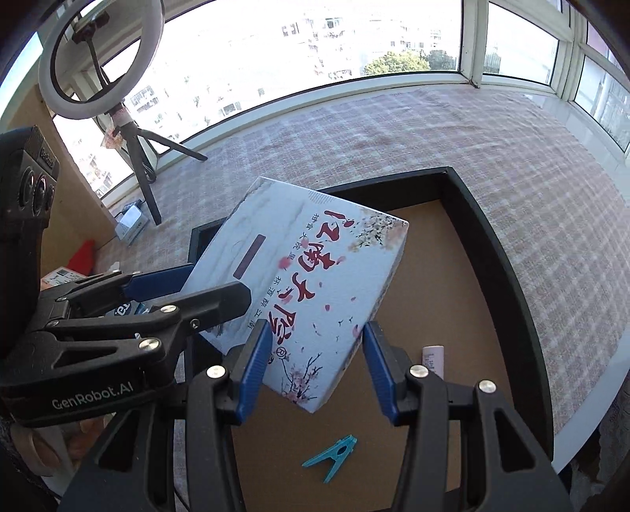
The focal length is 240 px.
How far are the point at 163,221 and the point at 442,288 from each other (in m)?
0.43

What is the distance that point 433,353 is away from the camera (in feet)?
0.60

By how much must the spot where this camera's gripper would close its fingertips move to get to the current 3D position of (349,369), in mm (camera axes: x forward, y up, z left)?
(80, -63, -31)

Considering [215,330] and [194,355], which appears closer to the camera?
[215,330]

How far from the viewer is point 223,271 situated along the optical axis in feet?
0.48

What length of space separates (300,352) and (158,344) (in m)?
0.07

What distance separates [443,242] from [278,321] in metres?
0.21

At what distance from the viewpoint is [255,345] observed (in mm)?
94

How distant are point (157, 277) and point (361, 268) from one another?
0.13 meters

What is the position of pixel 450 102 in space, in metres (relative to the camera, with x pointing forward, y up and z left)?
(0.395, 0.358, -0.302)

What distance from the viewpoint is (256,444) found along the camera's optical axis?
185mm

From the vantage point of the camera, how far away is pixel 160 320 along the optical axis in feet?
0.25

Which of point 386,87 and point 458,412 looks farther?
point 386,87

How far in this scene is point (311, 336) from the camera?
0.395 feet

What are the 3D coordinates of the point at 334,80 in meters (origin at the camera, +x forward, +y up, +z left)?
(0.441, 0.416, -0.044)

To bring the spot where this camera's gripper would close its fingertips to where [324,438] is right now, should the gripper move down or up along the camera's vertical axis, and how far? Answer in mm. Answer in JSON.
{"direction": "down", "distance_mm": 125}

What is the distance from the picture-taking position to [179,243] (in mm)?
326

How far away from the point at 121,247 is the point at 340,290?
45.9cm

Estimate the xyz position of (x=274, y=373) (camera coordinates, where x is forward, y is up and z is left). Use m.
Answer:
(0.117, -0.059, 0.022)

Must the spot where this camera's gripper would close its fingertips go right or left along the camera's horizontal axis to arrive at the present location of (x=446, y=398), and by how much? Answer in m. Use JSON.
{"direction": "right", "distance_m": 0.040}

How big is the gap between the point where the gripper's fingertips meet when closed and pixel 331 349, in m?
0.02

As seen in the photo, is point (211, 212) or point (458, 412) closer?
point (458, 412)

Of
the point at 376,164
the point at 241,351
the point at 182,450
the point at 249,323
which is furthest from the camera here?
the point at 376,164

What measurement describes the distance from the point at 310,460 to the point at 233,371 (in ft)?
0.55

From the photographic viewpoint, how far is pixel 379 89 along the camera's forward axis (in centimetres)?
44.6

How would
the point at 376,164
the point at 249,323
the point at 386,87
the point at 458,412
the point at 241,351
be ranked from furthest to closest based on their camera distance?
the point at 386,87
the point at 376,164
the point at 249,323
the point at 241,351
the point at 458,412

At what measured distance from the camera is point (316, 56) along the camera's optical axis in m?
0.38
